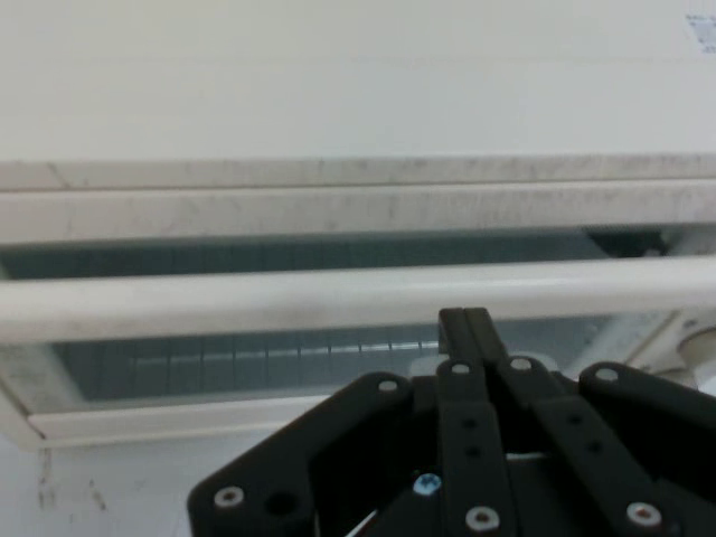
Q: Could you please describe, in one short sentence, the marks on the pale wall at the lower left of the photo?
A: There are a few dark, smudgy streaks on the pale surface.
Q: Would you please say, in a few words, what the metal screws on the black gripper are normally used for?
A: Fastening parts together
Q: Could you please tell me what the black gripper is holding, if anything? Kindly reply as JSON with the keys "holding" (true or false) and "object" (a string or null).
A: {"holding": false, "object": null}
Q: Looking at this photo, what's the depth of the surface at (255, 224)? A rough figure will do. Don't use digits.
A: twenty-seven centimetres
